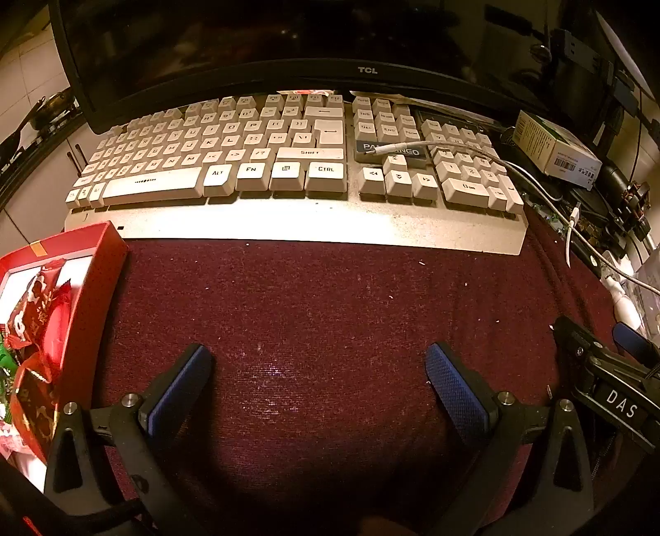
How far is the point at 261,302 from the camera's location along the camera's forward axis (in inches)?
4.97

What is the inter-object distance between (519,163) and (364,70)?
18.3 cm

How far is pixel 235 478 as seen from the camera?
0.256 feet

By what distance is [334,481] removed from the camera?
0.079 meters

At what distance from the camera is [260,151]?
160 millimetres

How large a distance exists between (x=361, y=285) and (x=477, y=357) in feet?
0.244

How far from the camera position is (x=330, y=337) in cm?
11.6

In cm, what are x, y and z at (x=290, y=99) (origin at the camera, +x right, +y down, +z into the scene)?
(-2.5, -15.4, 18.9)

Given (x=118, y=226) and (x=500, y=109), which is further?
(x=500, y=109)

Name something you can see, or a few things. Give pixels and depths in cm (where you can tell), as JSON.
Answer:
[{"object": "keyboard", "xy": [289, 165], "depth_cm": 15.3}, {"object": "red snack box", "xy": [83, 289]}, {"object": "counter", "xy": [330, 309], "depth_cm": 12.4}]

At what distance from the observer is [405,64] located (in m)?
0.172

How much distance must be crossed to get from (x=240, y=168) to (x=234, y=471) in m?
0.171

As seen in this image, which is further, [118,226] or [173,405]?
[118,226]

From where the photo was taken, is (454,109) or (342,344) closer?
(342,344)

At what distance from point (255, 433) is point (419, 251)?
0.430 ft

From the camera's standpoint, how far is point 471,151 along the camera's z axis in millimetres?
170

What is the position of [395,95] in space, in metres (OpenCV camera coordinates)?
(0.077, -0.177, 0.202)

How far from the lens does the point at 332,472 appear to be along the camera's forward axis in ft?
0.267
